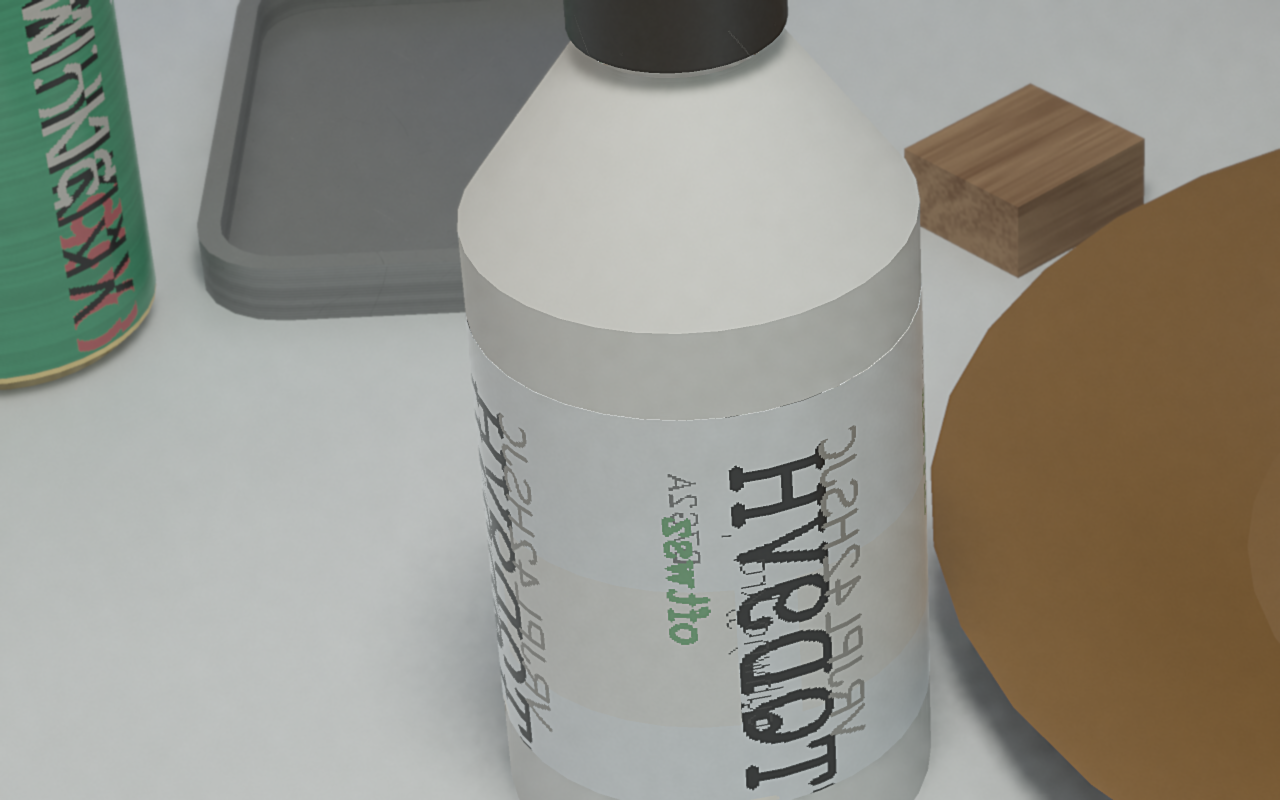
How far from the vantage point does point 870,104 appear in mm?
755

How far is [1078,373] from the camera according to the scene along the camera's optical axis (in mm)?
652

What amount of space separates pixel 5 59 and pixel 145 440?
0.071 metres

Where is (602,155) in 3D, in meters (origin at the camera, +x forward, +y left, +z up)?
(0.521, 0.005, 0.032)

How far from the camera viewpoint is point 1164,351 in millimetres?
660

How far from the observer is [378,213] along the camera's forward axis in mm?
727

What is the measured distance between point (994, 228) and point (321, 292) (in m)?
0.120

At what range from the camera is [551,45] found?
77.5 centimetres

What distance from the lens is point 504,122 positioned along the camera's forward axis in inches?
29.60

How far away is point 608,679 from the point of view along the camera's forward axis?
55.6cm

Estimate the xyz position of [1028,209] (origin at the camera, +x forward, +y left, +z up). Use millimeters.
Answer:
(696, -69, 34)

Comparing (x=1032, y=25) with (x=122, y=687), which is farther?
(x=1032, y=25)

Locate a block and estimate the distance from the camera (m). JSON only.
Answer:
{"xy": [1026, 178], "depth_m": 0.701}

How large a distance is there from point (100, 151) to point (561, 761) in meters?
0.162

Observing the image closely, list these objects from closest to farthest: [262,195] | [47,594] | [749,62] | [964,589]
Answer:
[749,62]
[964,589]
[47,594]
[262,195]

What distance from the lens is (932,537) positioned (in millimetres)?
641

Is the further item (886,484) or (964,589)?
(964,589)
